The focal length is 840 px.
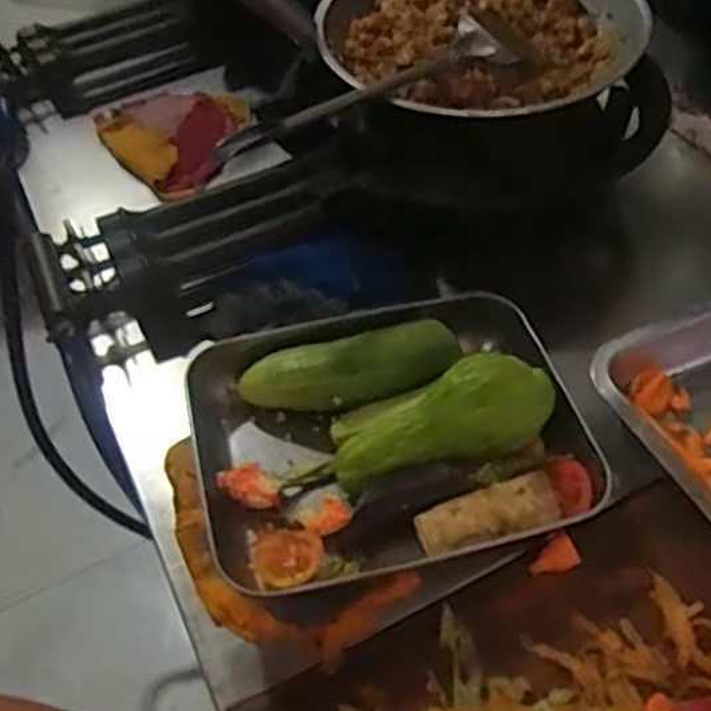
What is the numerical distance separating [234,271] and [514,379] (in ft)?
0.909

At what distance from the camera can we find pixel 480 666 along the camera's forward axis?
506mm

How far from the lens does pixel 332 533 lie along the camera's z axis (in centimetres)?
54.6

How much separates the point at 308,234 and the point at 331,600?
0.980ft

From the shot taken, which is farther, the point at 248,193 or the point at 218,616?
the point at 248,193

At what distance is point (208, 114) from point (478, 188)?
427mm

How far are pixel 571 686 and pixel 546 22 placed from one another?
58.2cm

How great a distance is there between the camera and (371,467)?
0.576m

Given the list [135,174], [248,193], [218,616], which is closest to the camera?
[218,616]

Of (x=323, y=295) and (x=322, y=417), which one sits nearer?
(x=322, y=417)

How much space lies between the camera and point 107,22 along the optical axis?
3.278ft

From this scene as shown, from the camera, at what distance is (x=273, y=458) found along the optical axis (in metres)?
0.604

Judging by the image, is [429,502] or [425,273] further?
[425,273]

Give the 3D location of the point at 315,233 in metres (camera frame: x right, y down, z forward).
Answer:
(-0.033, -0.102, 0.690)

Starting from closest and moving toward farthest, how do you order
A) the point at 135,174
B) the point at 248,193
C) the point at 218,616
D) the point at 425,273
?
the point at 218,616, the point at 425,273, the point at 248,193, the point at 135,174

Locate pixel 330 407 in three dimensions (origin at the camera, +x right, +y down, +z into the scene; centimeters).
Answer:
(-1.8, 3.7, 60.5)

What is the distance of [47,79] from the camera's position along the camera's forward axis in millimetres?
1004

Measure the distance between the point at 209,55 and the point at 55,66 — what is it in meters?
0.196

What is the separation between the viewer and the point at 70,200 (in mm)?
940

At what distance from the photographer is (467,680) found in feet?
1.645

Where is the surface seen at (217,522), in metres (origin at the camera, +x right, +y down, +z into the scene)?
(-0.091, 0.109, 0.562)

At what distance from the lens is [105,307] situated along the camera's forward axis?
2.382ft

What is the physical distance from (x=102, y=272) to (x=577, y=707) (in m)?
0.500
